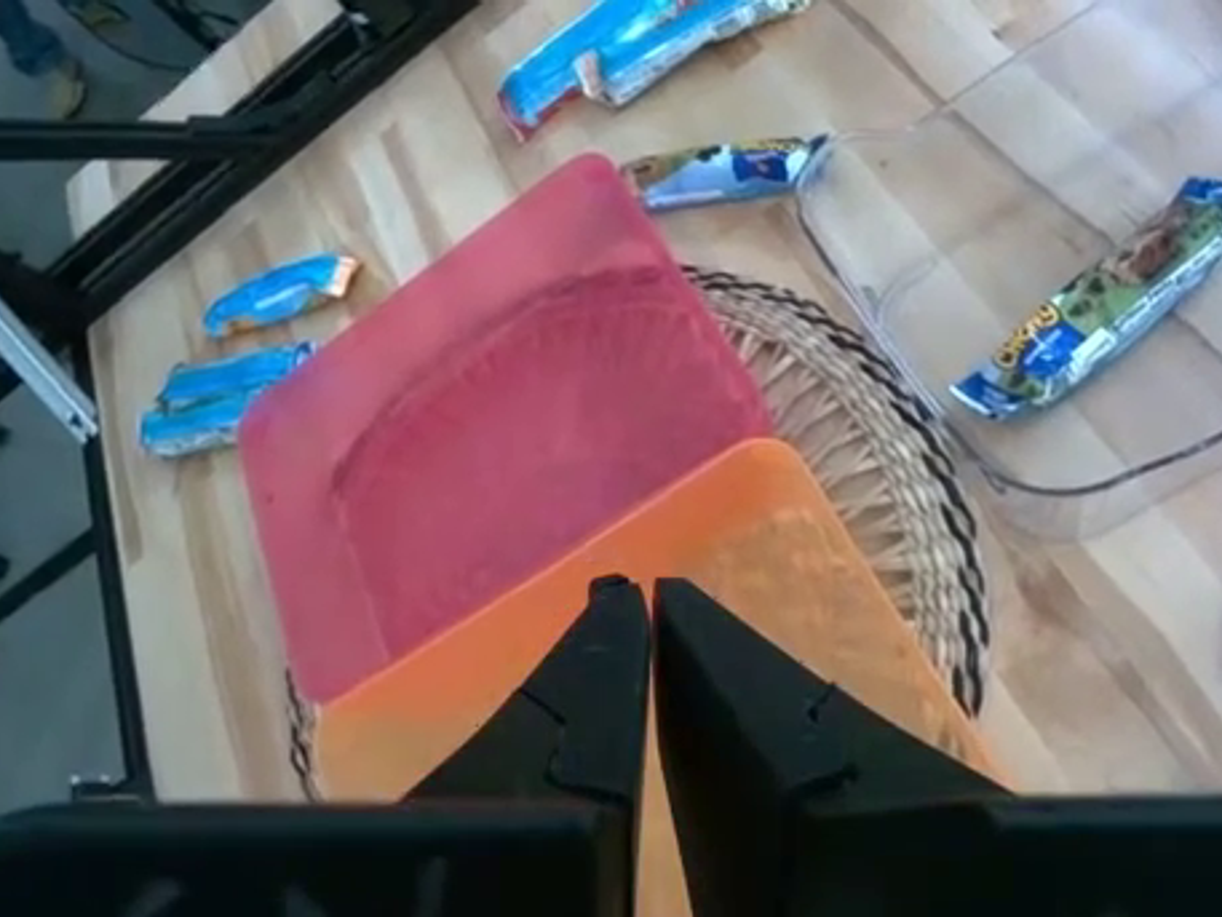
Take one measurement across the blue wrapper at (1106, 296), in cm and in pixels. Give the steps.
Physical size ≈ 3.3 cm
Opposite edges: (1086, 273), (1140, 337)
Size in the image = √((1140 − 1086)² + (337 − 273)²) = 84 px
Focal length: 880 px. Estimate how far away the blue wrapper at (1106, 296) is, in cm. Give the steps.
Depth = focal length × physical size / size in the image = 880 × 3.3 / 84 = 34.6 cm
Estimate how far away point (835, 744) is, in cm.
6.6
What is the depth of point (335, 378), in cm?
50.7
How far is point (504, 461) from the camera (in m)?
0.483
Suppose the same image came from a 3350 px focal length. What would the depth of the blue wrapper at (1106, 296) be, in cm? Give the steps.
Depth = focal length × physical size / size in the image = 3350 × 3.3 / 84 = 131.6 cm
